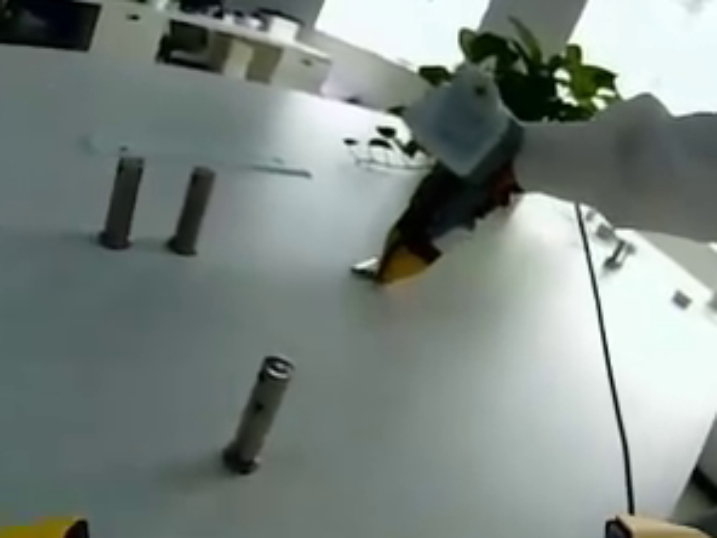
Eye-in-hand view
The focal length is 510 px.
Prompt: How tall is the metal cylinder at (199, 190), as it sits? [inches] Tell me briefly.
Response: The metal cylinder at (199, 190) stands 2.4 in high.

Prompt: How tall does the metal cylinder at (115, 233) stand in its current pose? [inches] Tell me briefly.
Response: The metal cylinder at (115, 233) stands 2.4 in high.

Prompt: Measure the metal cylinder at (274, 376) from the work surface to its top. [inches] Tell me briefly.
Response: The metal cylinder at (274, 376) stands 2.5 in high.

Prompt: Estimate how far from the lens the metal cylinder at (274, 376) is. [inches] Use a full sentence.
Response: The distance between the lens and the metal cylinder at (274, 376) is 8.2 in.

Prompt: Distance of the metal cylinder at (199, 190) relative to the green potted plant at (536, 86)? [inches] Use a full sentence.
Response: Between the green potted plant at (536, 86) and the metal cylinder at (199, 190), the distance is 28.6 in.

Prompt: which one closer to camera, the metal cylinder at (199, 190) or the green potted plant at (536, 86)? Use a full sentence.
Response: Measured from the camera, the closer of the metal cylinder at (199, 190) and the green potted plant at (536, 86) is the metal cylinder.

